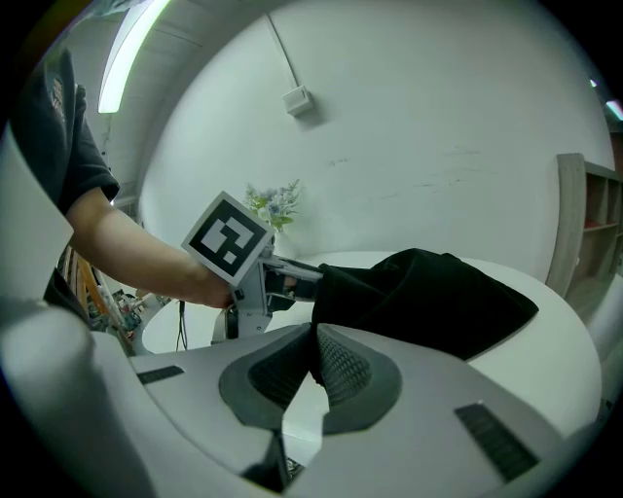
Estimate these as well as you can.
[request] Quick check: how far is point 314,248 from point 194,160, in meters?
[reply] Estimated: 0.992 m.
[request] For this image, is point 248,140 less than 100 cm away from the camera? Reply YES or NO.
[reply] YES.
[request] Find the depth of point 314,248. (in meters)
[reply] The depth is 0.601 m.
